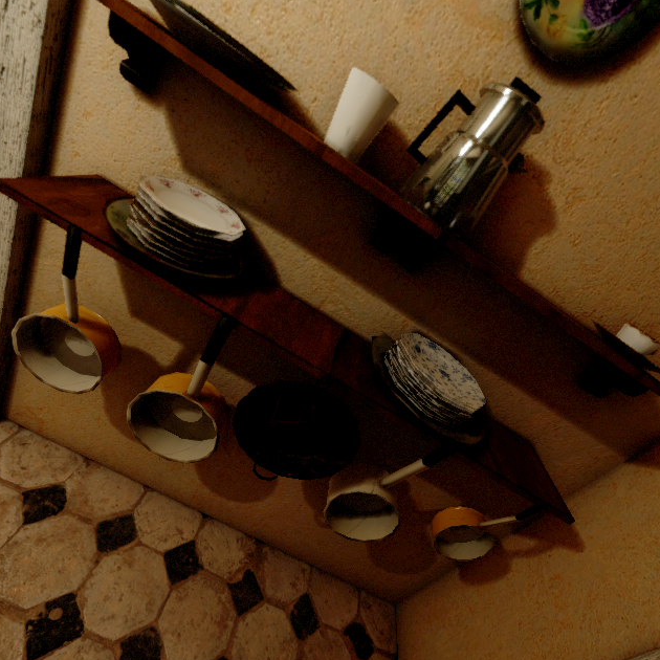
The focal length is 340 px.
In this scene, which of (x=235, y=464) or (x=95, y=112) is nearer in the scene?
(x=95, y=112)

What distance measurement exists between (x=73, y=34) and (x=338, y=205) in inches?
28.3

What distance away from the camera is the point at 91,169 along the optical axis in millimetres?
905

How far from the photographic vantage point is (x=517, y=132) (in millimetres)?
605

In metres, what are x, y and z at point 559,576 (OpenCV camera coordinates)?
(0.77, 0.83, 1.12)

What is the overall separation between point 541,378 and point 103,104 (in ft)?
4.66

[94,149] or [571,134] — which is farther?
[94,149]

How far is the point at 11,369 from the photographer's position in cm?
126

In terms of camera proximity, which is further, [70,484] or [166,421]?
[70,484]

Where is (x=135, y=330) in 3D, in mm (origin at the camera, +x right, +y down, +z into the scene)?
(-648, 1, 1122)

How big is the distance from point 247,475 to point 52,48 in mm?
1409

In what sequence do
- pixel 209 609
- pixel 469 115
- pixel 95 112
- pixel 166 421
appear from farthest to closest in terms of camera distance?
pixel 209 609 > pixel 166 421 > pixel 95 112 > pixel 469 115

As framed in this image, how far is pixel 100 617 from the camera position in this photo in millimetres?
1108

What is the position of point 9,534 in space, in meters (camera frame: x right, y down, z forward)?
(-1.08, 0.69, 1.14)

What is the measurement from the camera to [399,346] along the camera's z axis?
2.94ft

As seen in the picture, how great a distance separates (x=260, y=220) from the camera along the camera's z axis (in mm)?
915

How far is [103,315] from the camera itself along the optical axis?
1111mm

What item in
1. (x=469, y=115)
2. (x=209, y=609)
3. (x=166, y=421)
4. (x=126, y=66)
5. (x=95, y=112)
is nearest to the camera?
(x=469, y=115)

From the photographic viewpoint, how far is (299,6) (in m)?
0.71

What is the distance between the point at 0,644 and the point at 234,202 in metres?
1.41

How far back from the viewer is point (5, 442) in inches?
52.2

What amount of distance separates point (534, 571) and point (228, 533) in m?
1.23

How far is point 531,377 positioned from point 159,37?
1192 millimetres
